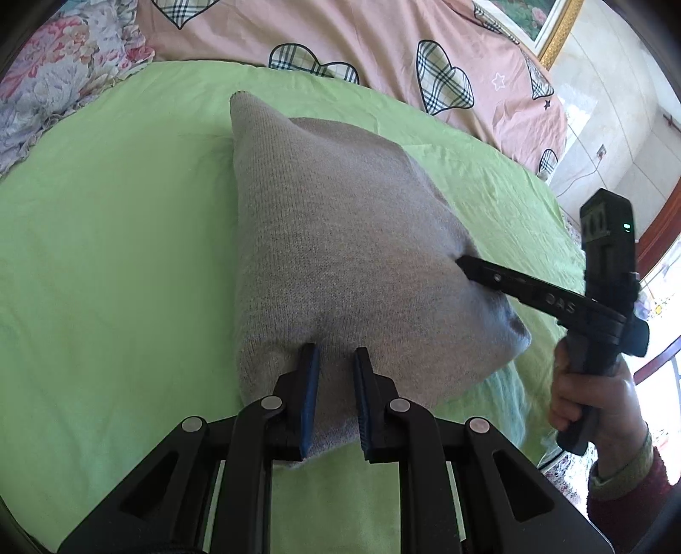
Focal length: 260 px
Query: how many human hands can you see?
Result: Just one
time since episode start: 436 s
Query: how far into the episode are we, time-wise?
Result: 436 s
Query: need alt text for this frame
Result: Grey knit fabric on a bed, with black gripper tools reaching in from the bottom and right.
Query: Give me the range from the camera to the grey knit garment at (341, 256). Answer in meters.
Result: 0.133 metres
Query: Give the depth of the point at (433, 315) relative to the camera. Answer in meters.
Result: 0.150 metres
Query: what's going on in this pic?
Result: A gripper with two black jaws is over a folded grey knit item on a green sheet, while a hand at the right holds another black gripper-like tool against the item's edge.
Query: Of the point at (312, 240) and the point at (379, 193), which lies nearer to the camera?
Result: the point at (312, 240)
